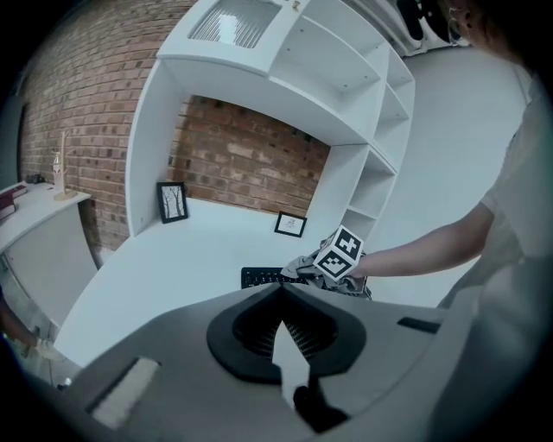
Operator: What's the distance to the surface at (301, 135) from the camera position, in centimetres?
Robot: The camera is 60.8 cm from the surface at (301, 135).
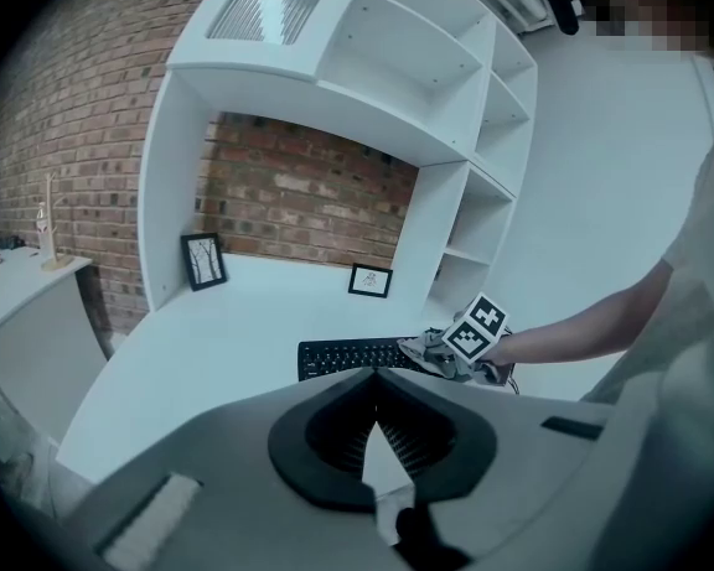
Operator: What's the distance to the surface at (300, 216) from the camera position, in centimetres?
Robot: The camera is 62.6 cm from the surface at (300, 216).
